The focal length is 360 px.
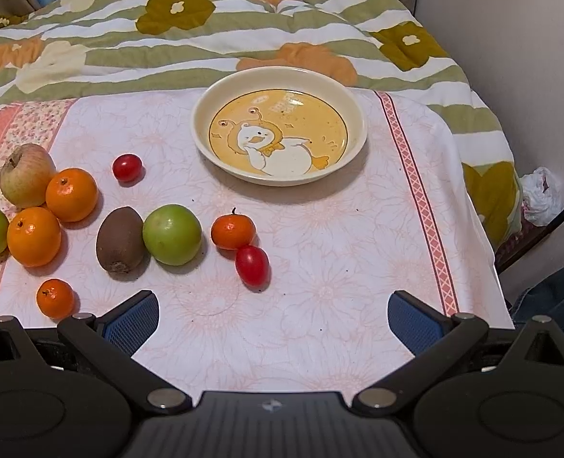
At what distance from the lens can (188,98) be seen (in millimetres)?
460

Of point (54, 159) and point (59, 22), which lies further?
point (59, 22)

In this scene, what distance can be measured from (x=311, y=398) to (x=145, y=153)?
402 millimetres

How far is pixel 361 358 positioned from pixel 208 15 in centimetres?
95.9

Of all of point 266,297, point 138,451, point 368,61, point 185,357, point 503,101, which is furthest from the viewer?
point 503,101

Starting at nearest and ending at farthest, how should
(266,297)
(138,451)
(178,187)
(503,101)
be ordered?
(138,451) → (266,297) → (178,187) → (503,101)

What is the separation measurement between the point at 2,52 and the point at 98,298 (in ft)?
3.66

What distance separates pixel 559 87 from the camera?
0.67 meters

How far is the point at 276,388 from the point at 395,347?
0.356 ft

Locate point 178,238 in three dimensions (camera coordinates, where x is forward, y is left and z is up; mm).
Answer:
(300, 89, -9)

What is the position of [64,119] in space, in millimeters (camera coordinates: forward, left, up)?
(436, 317, 157)

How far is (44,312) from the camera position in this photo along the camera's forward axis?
0.27m

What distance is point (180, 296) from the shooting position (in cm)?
31.0

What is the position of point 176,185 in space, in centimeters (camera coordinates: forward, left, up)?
(37.8, 11.5, 4.7)

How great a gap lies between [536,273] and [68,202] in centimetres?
109.4

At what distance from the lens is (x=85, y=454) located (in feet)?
0.13

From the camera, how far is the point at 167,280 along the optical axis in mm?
318

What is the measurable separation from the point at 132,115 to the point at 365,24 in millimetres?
861

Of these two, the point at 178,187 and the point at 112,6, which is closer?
the point at 178,187

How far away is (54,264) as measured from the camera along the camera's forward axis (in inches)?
12.49

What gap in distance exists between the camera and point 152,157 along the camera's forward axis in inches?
15.68

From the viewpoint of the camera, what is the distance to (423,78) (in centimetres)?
77.5

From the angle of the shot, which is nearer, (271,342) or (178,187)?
(271,342)
